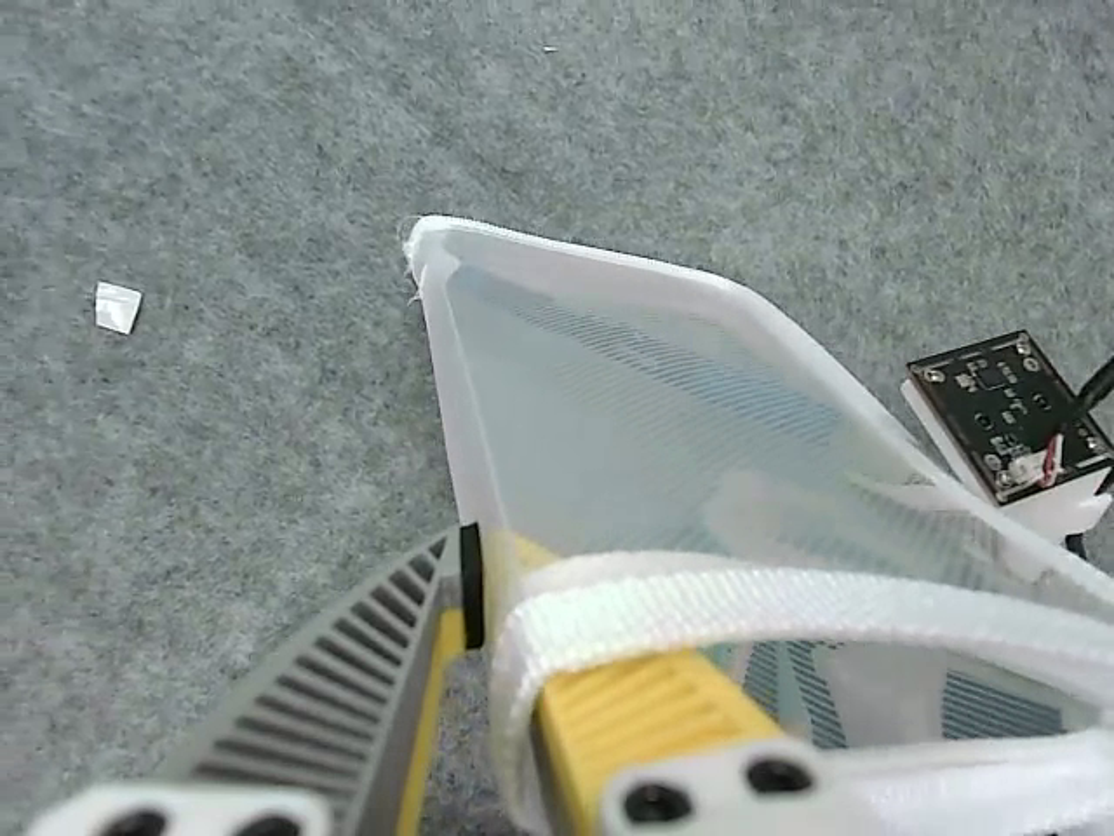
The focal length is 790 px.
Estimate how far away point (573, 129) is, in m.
0.29
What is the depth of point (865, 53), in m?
0.32
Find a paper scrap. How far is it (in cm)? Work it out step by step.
Pixel: (119, 307)
Edges: (110, 329), (121, 285)
Span in the image = sqrt((121 - 110)^2 + (329 - 285)^2) = 45 px
True span: about 1.4 cm
Depth = focal length * true span / span in the image = 790 * 1.4 / 45 = 24.6 cm
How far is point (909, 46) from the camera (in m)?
0.32
